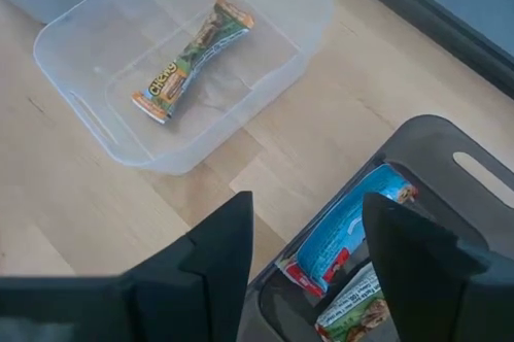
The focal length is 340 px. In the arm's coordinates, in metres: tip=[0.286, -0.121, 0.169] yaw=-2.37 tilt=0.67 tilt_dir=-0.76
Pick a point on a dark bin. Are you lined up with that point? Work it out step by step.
Dark bin: pixel (478, 213)
Going straight down, the gripper lands at: (290, 242)
Offset right in the image ~ 0.152 m
Offset up in the image ~ 0.023 m
Image right, in the arm's axes = (cos(yaw), sin(yaw)) = (cos(-2.37), sin(-2.37)) = (-0.717, -0.697)
Image up, in the arm's axes = (-sin(yaw), cos(yaw)) = (0.697, -0.717)
Move = offset right * image right + offset up * image up = 0.152 * (-0.717, -0.697) + 0.023 * (0.697, -0.717) = (-0.093, -0.122) m
Goal = tip + move = (0.286, -0.121) + (-0.093, -0.122) = (0.193, -0.243) m
Length of the move = sqrt((-0.093)**2 + (-0.122)**2) = 0.153 m
Lined up (within 0.02 m)? 0.153 >= 0.02, so no
